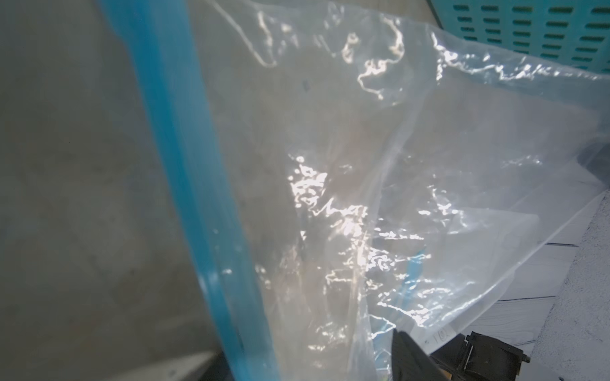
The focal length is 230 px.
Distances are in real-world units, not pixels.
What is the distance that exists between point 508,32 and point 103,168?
0.683 feet

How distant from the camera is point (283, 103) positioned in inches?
2.93

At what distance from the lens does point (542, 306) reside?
517 millimetres

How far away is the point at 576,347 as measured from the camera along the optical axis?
0.476 metres

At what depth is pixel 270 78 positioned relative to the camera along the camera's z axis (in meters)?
0.070

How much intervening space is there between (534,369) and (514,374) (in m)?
0.030

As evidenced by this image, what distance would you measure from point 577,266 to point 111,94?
85.0 centimetres

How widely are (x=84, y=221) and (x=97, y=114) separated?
0.070ft

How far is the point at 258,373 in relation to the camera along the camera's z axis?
96 millimetres

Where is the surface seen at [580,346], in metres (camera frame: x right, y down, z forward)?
(0.639, 0.336, 0.471)

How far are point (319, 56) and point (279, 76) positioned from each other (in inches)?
0.69

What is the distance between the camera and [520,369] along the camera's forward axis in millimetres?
313

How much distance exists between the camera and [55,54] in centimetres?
4.5

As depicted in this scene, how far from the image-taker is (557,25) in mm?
129

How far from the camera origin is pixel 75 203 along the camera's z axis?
0.161 ft

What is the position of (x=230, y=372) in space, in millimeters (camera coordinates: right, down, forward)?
(-23, 52, 67)

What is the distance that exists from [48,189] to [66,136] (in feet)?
0.033

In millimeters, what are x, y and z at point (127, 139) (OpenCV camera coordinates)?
(-39, -10, 53)
